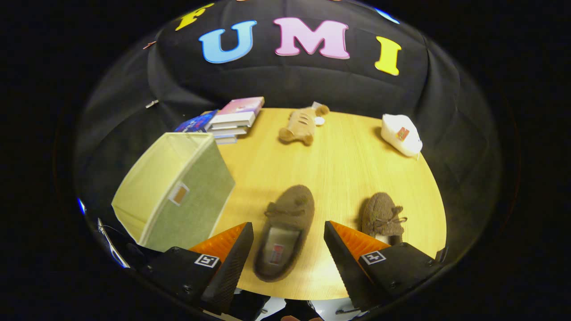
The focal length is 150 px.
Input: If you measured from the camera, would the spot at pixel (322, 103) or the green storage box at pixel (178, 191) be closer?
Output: Should be the green storage box at pixel (178, 191).
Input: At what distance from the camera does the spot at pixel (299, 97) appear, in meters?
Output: About 0.68 m from the camera.
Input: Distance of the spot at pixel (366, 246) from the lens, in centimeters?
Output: I'd say 8 cm.
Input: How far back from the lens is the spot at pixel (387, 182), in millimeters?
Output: About 333 mm from the camera.
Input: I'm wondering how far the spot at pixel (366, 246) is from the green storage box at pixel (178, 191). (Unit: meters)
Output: Roughly 0.24 m.
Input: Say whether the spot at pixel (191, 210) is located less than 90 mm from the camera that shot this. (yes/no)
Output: no
